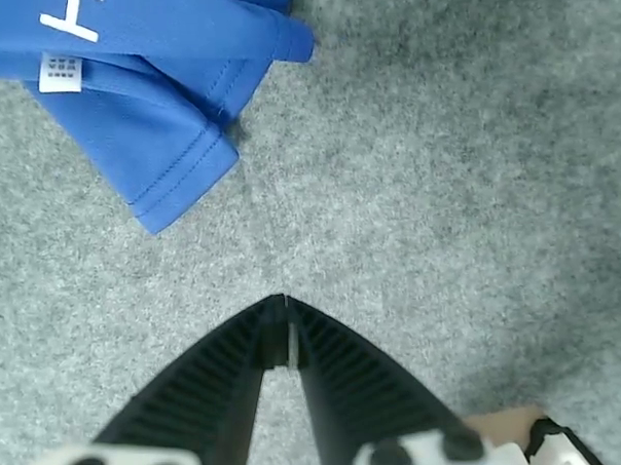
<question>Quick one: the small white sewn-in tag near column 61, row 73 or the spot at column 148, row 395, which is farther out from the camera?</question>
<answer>The small white sewn-in tag near column 61, row 73</answer>
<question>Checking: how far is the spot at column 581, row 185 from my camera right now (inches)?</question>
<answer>8.1 in</answer>
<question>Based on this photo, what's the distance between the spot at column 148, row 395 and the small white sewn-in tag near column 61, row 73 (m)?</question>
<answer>0.128 m</answer>
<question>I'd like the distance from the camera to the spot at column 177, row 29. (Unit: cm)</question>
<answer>15.9 cm</answer>
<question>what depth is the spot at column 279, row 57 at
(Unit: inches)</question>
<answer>6.8 in</answer>
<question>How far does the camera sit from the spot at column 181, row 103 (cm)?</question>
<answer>18.2 cm</answer>
